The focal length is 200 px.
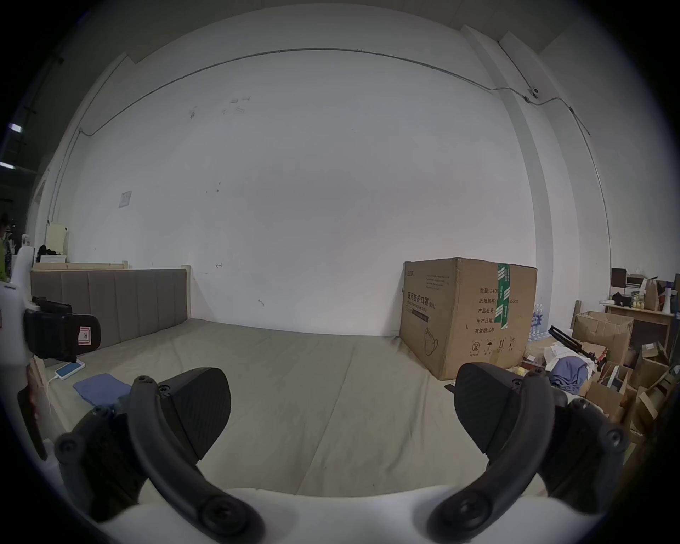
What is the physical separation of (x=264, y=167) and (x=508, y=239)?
6.730ft

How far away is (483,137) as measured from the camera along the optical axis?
4.344 feet

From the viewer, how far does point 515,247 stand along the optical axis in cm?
135.4

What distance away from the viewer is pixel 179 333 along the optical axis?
864 mm

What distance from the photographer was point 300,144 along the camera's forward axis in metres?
1.246

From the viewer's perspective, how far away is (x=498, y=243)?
133.8cm

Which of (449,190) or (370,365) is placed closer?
(370,365)

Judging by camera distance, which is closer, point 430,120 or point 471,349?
point 471,349

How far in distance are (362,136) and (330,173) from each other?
397 millimetres

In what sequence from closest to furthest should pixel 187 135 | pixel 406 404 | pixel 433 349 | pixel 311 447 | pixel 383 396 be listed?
pixel 311 447, pixel 406 404, pixel 383 396, pixel 433 349, pixel 187 135

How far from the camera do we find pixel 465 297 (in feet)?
2.204

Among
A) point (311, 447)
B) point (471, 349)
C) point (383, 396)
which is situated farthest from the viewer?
point (471, 349)

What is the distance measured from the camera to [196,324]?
41.88 inches

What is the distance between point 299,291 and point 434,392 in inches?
37.36

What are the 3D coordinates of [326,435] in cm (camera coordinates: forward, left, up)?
(39.2, 3.4, -40.3)

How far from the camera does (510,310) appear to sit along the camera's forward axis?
0.673m

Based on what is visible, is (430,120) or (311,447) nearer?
(311,447)

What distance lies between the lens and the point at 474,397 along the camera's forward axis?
0.063 meters

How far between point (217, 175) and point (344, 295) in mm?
1289

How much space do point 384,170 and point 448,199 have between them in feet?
1.728

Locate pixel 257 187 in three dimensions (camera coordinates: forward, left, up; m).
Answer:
(1.238, 0.566, 0.585)

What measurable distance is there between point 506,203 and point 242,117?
7.877ft

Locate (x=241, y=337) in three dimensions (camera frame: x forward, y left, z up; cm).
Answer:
(101.0, 55.5, -36.5)
